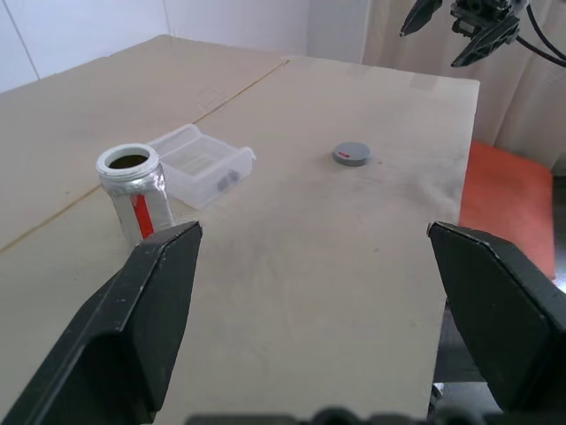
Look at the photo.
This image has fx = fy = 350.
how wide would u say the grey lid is About 4.8 cm.
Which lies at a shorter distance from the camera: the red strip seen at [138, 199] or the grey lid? Pretty sure it's the red strip.
